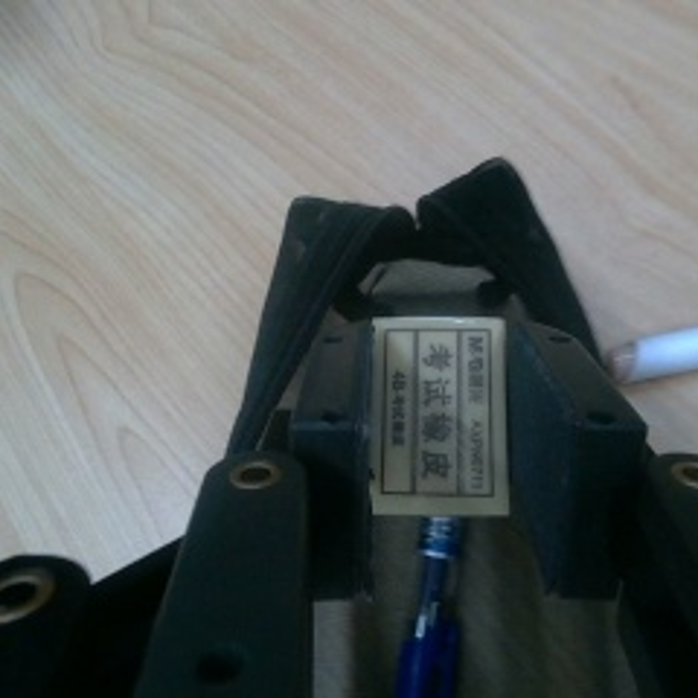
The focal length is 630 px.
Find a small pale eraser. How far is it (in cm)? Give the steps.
Location: (440, 455)
Endpoints: (439, 318), (439, 516)
Apparent size = 516 - 318 = 198 px
Real size: about 3.1 cm
Distance from the camera = focal length * real size / apparent size = 630 * 3.1 / 198 = 9.9 cm
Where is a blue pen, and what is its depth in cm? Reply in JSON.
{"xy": [431, 647], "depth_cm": 17.1}
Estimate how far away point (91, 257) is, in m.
0.25
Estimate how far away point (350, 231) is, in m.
0.16
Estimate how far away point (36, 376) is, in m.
0.23
